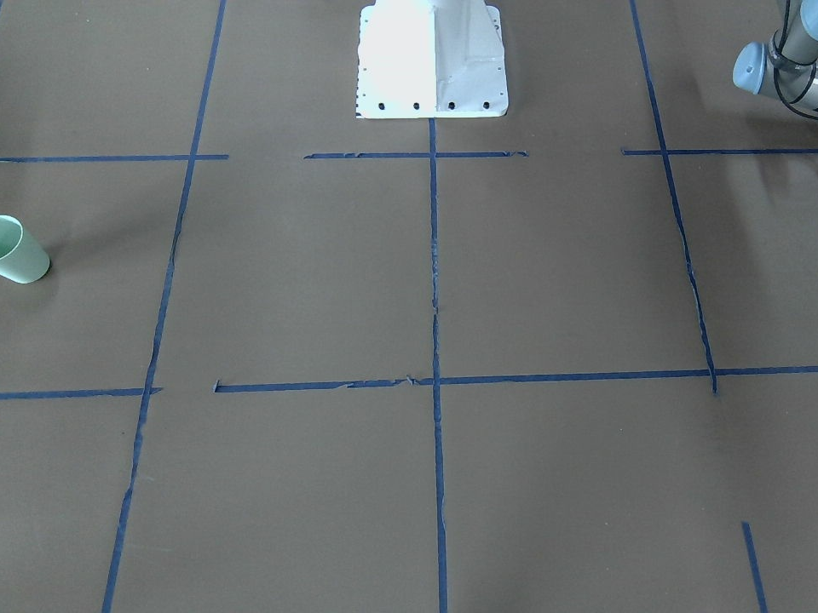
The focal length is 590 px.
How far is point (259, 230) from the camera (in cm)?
92.4
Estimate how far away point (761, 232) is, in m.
0.968
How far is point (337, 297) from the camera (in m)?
0.886
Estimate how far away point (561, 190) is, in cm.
98.3
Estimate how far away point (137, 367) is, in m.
0.830
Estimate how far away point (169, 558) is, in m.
0.730
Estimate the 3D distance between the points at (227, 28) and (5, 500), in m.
0.857
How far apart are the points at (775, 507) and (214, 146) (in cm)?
101.9
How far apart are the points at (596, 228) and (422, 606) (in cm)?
60.9
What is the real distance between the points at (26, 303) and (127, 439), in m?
0.274
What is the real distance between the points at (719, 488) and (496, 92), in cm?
73.9
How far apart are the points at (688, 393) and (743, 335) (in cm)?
13.4
